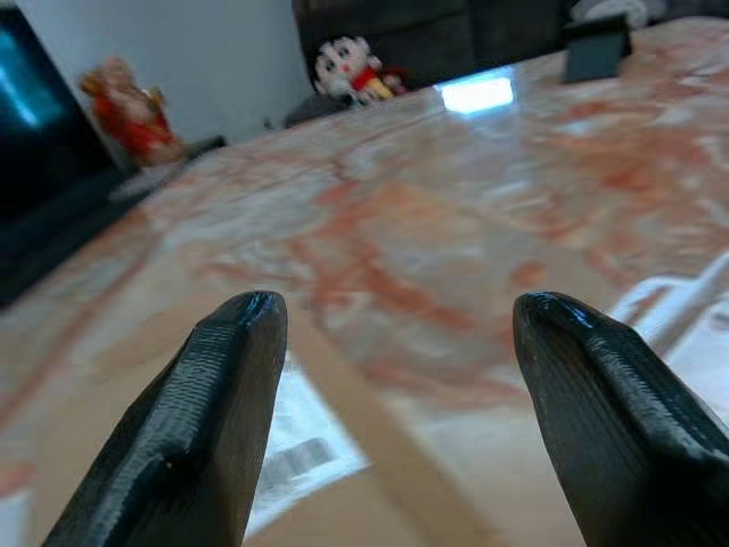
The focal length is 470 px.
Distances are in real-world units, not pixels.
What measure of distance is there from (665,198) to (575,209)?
52mm

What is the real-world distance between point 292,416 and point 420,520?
77 millimetres

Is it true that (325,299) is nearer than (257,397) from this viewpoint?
No

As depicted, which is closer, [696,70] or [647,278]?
[647,278]

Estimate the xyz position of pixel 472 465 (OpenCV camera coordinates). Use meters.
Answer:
(0.041, 0.073, 0.179)

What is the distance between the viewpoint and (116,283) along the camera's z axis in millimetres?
458

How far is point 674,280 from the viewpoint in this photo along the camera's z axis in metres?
0.23

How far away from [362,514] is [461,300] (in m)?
0.14

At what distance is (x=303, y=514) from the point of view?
0.17 meters

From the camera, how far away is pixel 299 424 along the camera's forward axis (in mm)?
207

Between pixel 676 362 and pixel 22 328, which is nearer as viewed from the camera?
pixel 676 362

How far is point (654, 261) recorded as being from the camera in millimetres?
246

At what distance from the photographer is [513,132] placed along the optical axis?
0.48 m

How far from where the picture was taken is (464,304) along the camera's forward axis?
0.26 m

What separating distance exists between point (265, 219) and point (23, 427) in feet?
0.87

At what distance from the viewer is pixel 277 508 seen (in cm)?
17.2

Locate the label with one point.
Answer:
(297, 456)

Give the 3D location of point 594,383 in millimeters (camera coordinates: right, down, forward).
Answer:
(34, 16, 69)
